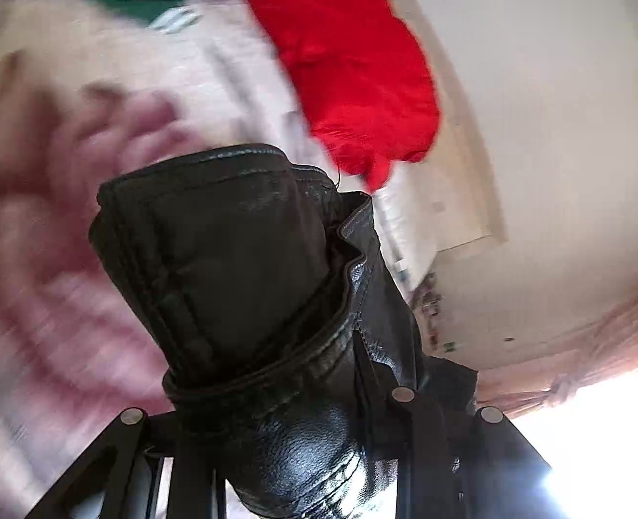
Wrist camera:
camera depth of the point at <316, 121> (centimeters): 71
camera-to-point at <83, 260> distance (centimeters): 21
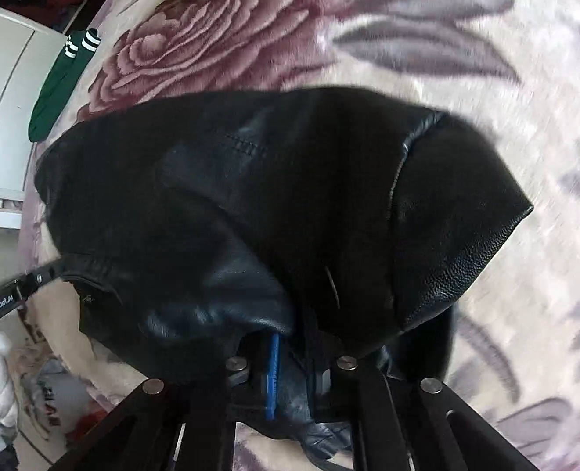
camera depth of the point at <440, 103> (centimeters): 15
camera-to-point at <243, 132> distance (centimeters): 16
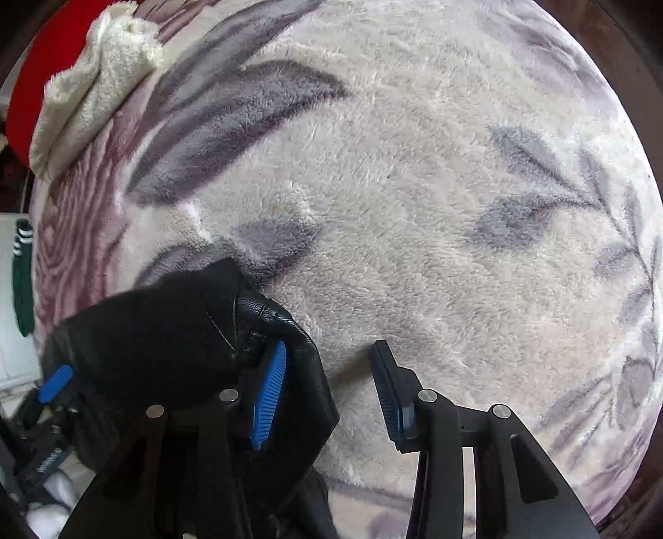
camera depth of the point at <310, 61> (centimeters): 13
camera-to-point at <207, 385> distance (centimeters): 11
